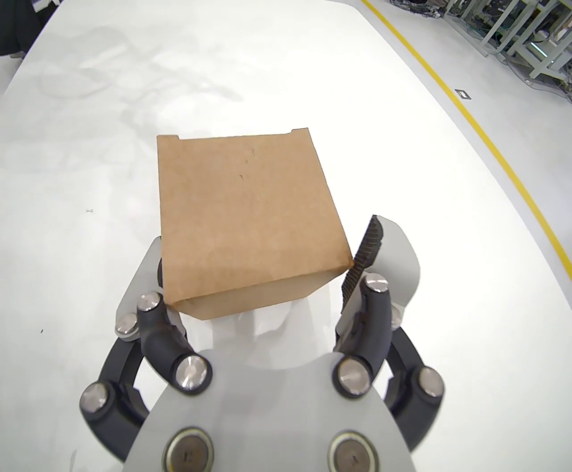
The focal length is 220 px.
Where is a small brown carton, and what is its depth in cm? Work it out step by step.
Position in the image: (246, 214)
Edges: (161, 228), (340, 219)
Apparent size = √((340 − 161)² + (228 − 219)²) = 179 px
Physical size ≈ 7.6 cm
Distance = focal length × physical size ÷ apparent size = 220 × 7.6 ÷ 179 = 9.3 cm
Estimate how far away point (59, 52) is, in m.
0.261
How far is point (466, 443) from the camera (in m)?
0.139
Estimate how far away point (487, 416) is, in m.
0.148
